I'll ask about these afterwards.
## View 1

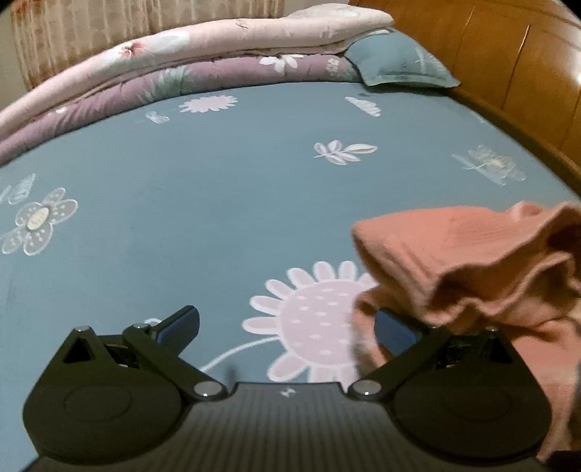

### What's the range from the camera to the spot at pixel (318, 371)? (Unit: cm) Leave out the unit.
20.0

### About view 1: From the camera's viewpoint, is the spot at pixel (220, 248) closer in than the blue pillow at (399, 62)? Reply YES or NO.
YES

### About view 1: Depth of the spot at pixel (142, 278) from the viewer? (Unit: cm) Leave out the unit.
25.3

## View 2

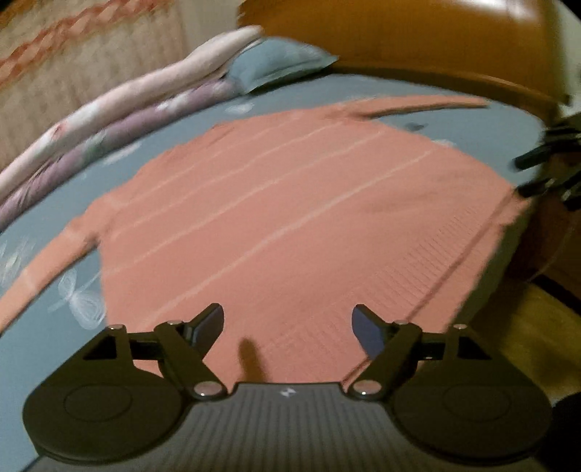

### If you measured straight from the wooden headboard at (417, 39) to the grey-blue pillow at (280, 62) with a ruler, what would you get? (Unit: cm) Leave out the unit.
51.8

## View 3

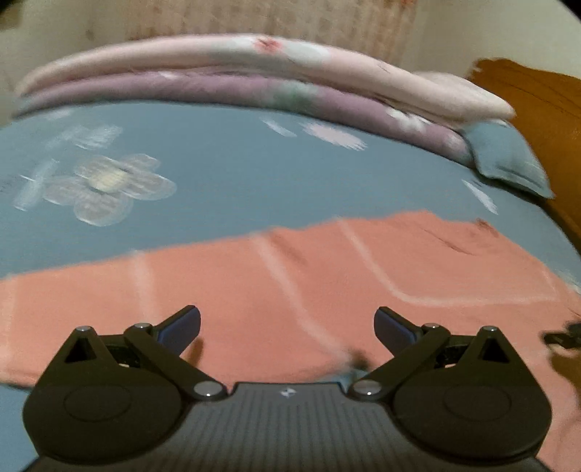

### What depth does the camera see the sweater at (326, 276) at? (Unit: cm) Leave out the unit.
23.4

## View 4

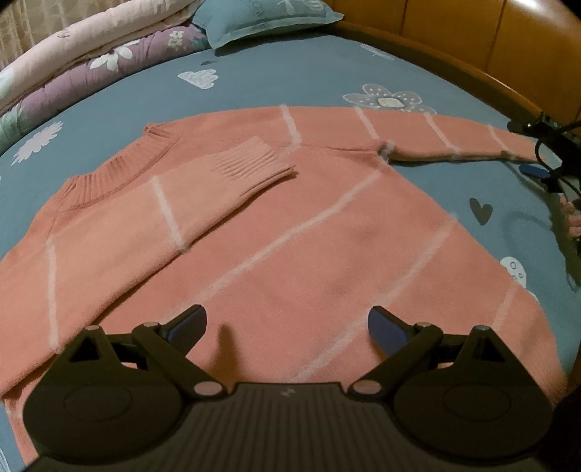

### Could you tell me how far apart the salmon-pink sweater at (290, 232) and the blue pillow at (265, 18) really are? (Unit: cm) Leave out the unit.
66.9

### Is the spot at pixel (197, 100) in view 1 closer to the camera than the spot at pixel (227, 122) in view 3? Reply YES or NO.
NO

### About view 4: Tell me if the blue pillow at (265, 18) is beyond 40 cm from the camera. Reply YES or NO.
YES

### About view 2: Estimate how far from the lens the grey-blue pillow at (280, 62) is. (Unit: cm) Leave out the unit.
85.8

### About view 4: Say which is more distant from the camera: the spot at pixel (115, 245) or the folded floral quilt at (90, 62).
folded floral quilt at (90, 62)

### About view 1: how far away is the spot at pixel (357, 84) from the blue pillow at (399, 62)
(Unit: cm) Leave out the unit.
16.9

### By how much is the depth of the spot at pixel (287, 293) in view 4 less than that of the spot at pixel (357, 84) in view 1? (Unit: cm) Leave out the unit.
58.7

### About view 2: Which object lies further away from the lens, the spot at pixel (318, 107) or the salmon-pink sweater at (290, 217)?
spot at pixel (318, 107)

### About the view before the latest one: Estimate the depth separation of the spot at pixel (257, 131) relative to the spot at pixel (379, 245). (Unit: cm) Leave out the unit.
21.3

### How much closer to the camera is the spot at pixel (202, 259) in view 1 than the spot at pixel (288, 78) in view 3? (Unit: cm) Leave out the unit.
36.1

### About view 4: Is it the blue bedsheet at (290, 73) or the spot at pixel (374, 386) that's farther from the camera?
blue bedsheet at (290, 73)

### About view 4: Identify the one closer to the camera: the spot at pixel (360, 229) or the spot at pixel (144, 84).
spot at pixel (360, 229)

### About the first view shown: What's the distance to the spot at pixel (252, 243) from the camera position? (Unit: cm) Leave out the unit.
29.1

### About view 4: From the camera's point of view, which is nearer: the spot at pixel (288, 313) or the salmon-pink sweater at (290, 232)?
spot at pixel (288, 313)

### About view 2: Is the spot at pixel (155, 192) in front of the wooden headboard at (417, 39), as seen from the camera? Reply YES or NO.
YES

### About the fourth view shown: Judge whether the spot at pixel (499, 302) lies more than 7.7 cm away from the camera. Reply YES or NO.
YES

